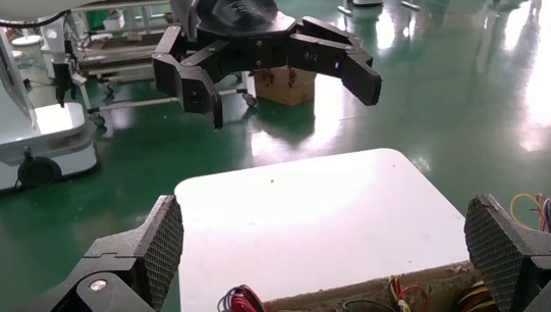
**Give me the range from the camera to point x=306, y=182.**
3ft

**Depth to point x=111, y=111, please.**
10ft

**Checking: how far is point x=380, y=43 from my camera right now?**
14ft

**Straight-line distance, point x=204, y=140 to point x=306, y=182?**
6ft

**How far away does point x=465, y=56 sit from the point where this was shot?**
13ft

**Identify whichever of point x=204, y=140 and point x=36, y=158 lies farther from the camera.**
Point x=204, y=140

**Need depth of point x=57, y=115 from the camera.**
7ft

